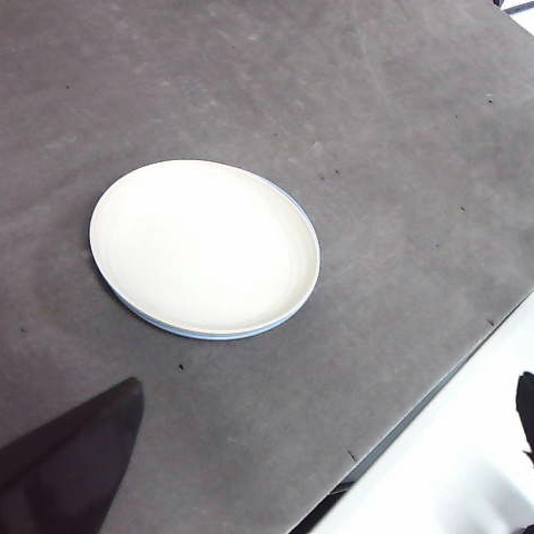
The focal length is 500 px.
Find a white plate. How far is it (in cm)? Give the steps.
Location: (204, 247)
Edge pixels: (91, 249), (318, 249)
Size in pixels = 318 - 91 = 227 px
Physical size ~ 20.6 cm
Depth = focal length * physical size / size in pixels = 500 * 20.6 / 227 = 45.4 cm
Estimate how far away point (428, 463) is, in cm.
43.5
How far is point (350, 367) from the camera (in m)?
0.463
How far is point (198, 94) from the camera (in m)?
0.609
